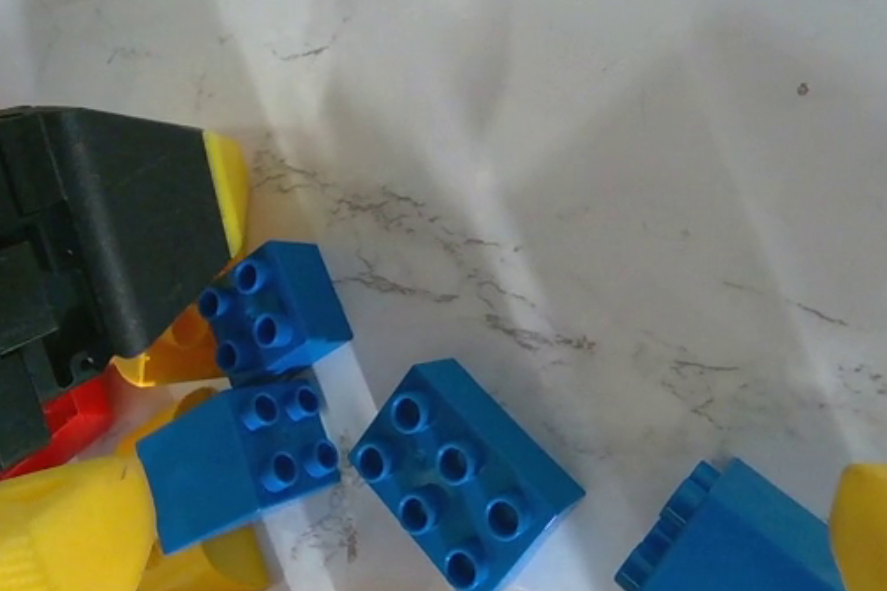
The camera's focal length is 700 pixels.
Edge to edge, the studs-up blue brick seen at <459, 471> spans 46 mm.
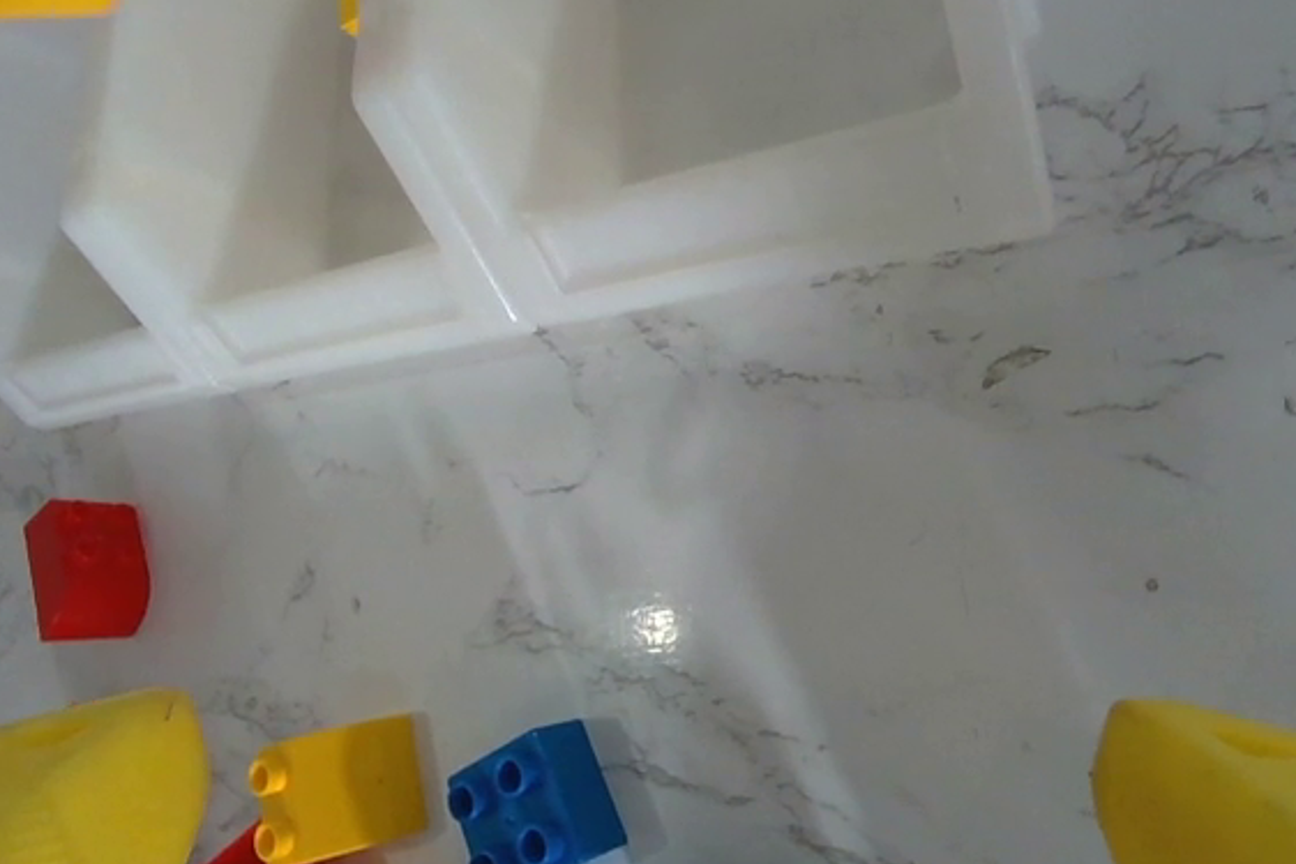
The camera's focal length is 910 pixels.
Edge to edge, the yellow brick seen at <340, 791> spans 41 mm.
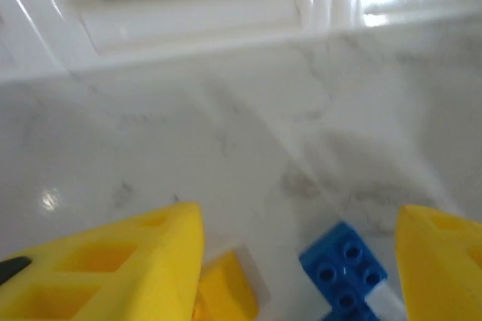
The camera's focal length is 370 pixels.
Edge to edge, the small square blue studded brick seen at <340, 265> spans 31 mm.
